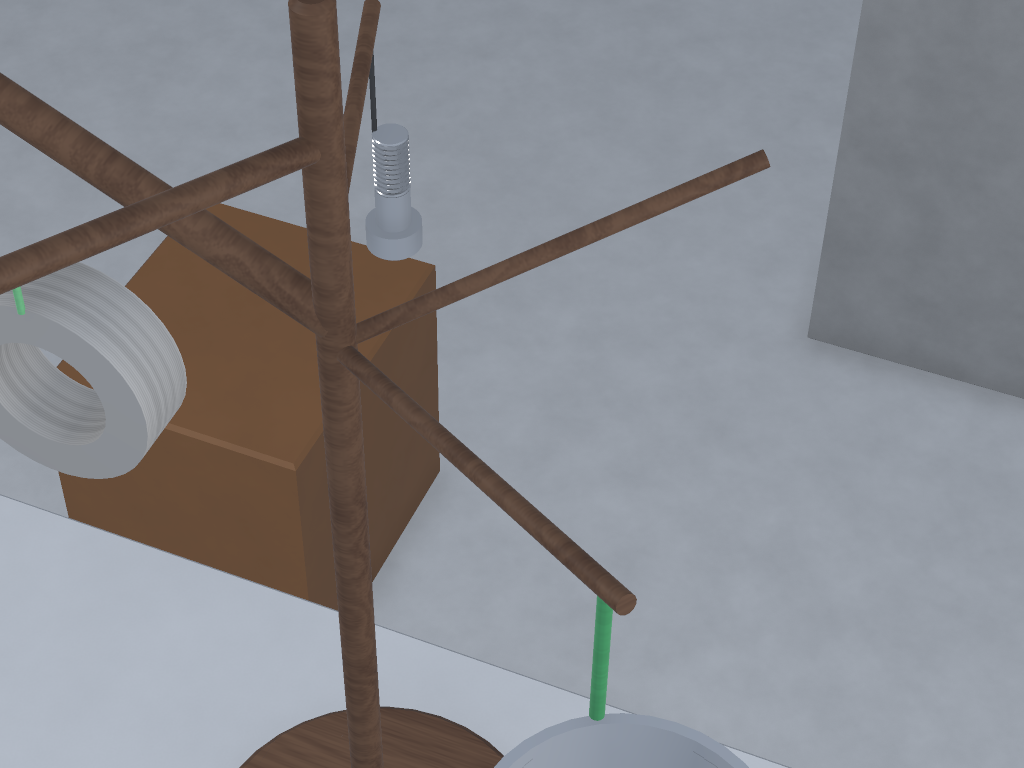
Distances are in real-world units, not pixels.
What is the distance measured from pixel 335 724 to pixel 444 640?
1146 mm

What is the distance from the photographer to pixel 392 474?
1912 mm

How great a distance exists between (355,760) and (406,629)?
1239 mm

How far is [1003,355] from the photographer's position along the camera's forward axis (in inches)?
83.43

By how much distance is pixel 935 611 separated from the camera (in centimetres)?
193.7

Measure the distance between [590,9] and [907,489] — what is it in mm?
953

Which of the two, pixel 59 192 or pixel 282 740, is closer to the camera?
pixel 282 740

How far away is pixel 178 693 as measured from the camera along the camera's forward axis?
791mm

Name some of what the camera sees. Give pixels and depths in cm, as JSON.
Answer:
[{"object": "bolt", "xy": [392, 198], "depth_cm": 61.5}]

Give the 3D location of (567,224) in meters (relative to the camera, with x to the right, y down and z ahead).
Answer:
(0.068, -0.196, 2.359)

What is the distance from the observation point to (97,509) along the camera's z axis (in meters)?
1.825

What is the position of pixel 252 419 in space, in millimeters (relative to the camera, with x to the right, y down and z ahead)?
(-229, 31, 1699)

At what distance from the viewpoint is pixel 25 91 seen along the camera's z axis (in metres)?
0.526

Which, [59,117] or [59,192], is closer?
[59,117]

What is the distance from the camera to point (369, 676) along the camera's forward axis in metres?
0.645

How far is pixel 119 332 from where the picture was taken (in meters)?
0.438

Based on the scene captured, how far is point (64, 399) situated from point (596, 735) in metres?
0.155

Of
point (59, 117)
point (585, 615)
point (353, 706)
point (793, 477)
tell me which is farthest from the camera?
point (793, 477)
